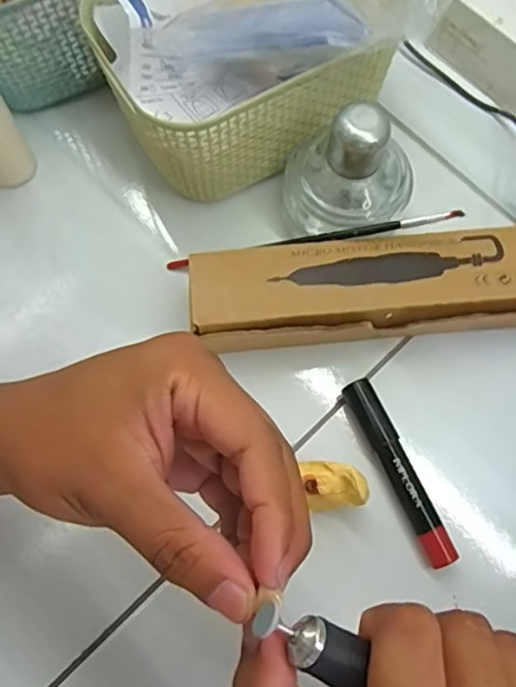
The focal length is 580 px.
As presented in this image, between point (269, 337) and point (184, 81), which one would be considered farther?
point (184, 81)

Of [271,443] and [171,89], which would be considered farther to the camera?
[171,89]

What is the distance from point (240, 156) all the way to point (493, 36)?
186mm

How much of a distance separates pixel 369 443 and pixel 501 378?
0.09 metres

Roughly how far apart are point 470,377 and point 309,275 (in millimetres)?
117

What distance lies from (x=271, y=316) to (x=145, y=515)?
0.505 feet

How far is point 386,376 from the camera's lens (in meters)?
0.34

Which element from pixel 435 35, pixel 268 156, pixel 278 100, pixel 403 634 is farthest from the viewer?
pixel 435 35

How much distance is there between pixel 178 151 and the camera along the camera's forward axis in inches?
12.70

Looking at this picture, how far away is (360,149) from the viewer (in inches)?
12.13

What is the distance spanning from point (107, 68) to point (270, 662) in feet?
1.05

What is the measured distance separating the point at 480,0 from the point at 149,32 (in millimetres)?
210

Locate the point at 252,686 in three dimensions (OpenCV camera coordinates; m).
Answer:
(-0.002, 0.109, 0.178)

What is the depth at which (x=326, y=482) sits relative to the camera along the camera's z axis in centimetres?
29.6

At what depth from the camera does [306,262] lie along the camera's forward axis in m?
0.33

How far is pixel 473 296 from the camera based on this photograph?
317 millimetres

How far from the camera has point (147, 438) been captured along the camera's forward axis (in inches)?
7.74

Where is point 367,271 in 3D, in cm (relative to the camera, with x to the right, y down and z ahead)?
(6.1, -3.9, 32.3)

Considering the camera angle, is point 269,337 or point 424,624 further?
point 269,337

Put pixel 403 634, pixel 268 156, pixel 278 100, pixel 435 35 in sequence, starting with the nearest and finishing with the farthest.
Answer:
pixel 403 634
pixel 278 100
pixel 268 156
pixel 435 35

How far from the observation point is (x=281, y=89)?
0.31m

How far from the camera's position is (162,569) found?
0.18 m

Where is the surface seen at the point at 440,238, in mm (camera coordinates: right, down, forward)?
(104, -59, 329)
